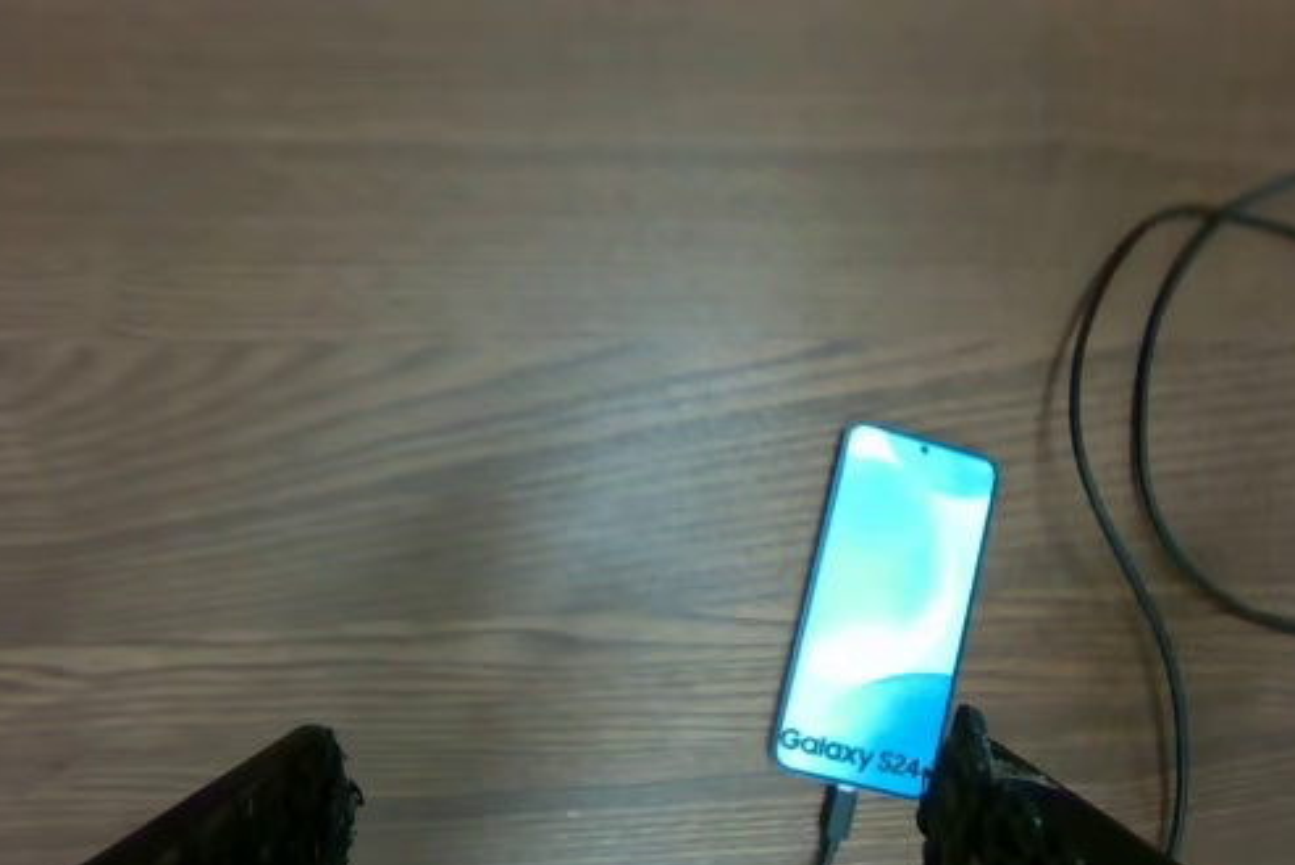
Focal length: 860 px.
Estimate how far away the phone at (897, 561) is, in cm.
38.3
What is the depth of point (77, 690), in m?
0.34
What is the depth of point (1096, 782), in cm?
39.8
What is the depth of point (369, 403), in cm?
36.5
